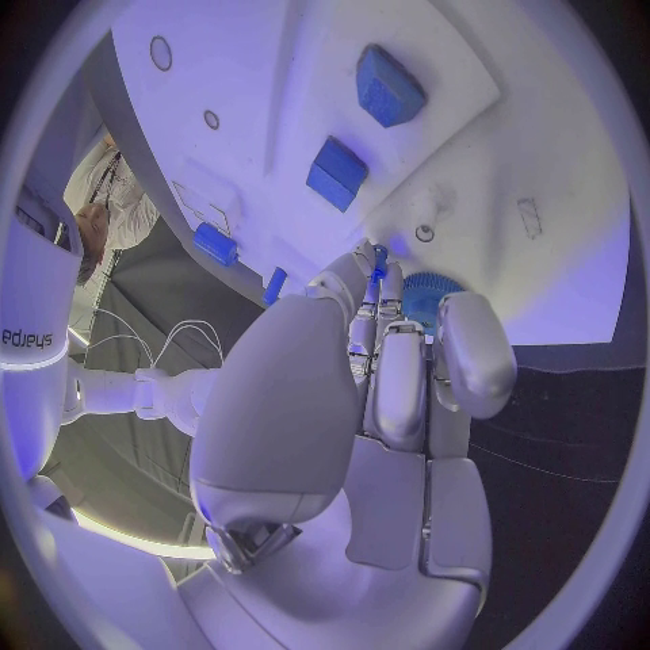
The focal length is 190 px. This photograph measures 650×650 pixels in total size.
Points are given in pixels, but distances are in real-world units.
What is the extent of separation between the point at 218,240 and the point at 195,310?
1.192 metres

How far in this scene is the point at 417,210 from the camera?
0.253ft

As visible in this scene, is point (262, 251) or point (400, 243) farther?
point (262, 251)

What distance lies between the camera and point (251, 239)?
0.196 metres

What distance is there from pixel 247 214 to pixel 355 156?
0.130 meters

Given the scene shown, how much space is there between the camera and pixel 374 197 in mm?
81

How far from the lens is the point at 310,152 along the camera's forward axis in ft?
0.249

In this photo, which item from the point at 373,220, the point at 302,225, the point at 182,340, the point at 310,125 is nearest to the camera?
the point at 310,125

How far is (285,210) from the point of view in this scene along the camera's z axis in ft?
0.411

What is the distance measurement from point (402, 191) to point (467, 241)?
3.9 cm

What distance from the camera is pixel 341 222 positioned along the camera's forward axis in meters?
0.109

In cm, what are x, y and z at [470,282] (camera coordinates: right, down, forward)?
(8.6, -2.1, 9.0)

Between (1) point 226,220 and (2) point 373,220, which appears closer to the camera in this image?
(2) point 373,220

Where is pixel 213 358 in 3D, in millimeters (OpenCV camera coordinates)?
(-846, 188, 1186)

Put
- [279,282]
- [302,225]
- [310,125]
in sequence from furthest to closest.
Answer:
[279,282] > [302,225] > [310,125]

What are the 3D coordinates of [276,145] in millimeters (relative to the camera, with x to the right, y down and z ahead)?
(-29, -80, 81)

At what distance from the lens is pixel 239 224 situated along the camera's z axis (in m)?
0.181

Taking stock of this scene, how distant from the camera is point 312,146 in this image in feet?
0.239

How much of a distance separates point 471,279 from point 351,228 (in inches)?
3.11

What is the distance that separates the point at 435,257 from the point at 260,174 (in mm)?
119

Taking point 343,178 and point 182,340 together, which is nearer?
point 343,178

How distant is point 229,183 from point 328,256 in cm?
10.0

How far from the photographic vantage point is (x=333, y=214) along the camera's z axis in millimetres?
106
